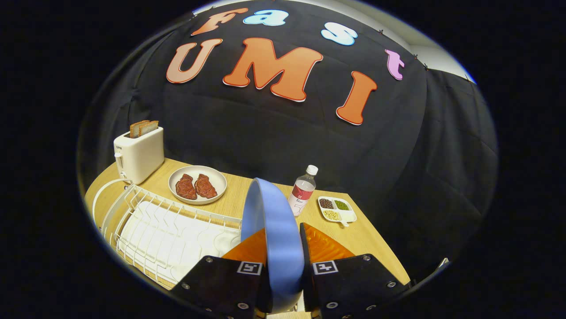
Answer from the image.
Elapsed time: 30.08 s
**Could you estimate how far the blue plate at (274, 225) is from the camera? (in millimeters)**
~98mm

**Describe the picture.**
A gripper holds a blue plate-like object over a wooden table with a toaster, a plate of food, a bottle and a white wire rack, in front of a black curtain with colorful letters.

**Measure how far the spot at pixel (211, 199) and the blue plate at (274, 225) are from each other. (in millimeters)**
~313mm

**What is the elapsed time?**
The elapsed time is 30.08 s.

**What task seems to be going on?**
Moving a blue plate

